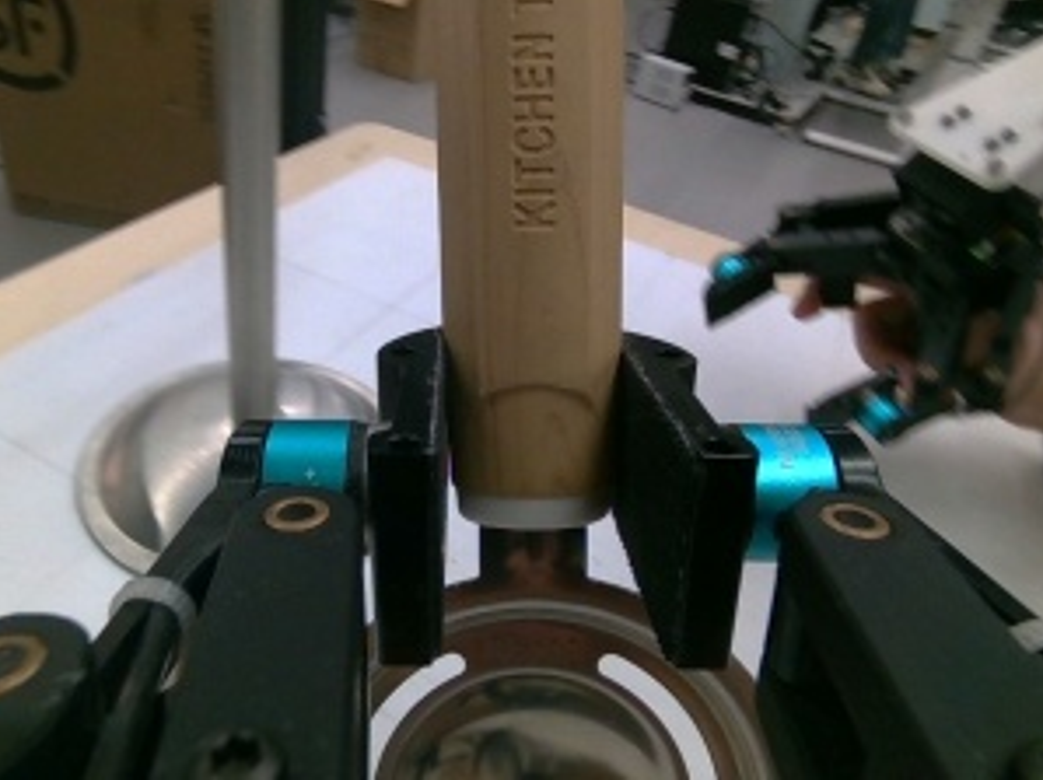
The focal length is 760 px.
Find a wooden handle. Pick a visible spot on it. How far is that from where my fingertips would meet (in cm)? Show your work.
Where the fingertips would meet: at (520, 410), depth ≈ 11.4 cm
Wooden handle: at (530, 47), depth ≈ 8.5 cm
Ahead = object depth − fingertip depth = 8.5 − 11.4 = -2.9 cm
Right of the fingertips ≈ -0.1 cm
Down from the fingertips ≈ -4.3 cm
Straight-line distance = √(ahead² + right² + down²) = √((-2.9)² + (-0.1)² + (-4.3)²) = 5.2 cm
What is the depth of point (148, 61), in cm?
146.6
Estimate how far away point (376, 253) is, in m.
0.51
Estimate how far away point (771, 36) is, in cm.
299.4
